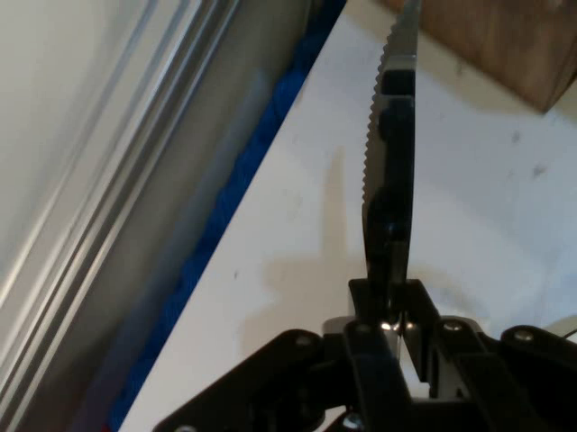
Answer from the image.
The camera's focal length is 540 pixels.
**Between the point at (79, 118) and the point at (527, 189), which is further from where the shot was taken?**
The point at (79, 118) is more distant.

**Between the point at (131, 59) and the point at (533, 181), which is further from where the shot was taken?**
The point at (131, 59) is more distant.

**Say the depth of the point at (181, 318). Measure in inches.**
17.4 inches, roughly.

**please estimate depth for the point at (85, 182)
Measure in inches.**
Roughly 18.3 inches.

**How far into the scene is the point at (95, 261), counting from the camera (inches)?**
I'd say 19.6 inches.

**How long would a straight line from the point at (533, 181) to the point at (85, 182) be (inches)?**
My estimate is 13.8 inches.

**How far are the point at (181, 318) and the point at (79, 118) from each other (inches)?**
They're about 7.5 inches apart.

